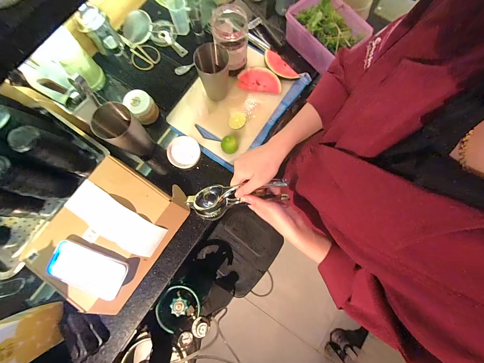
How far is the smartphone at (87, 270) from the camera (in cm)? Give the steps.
Edge pixels: (52, 255), (122, 285)
Actual size across the line of sight ≈ 16.9 cm
Size in pixels = √((122 - 52)² + (285 - 255)²) = 76 px
Focal length ≈ 210 px
Depth = focal length · actual size / size in pixels = 210 · 16.9 / 76 = 46.7 cm
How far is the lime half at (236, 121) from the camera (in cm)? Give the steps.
Edge pixels: (237, 111), (237, 129)
Actual size across the line of sight ≈ 5.2 cm
Size in pixels = 129 - 111 = 18 px
Depth = focal length · actual size / size in pixels = 210 · 5.2 / 18 = 60.7 cm
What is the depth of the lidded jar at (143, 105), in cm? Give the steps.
Edge pixels: (128, 91), (155, 121)
Actual size across the line of sight ≈ 11.2 cm
Size in pixels = √((155 - 128)² + (121 - 91)²) = 40 px
Depth = focal length · actual size / size in pixels = 210 · 11.2 / 40 = 58.8 cm
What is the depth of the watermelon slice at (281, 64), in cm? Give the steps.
Edge pixels: (266, 50), (295, 79)
Actual size across the line of sight ≈ 12.6 cm
Size in pixels = √((295 - 266)² + (79 - 50)²) = 41 px
Depth = focal length · actual size / size in pixels = 210 · 12.6 / 41 = 64.5 cm
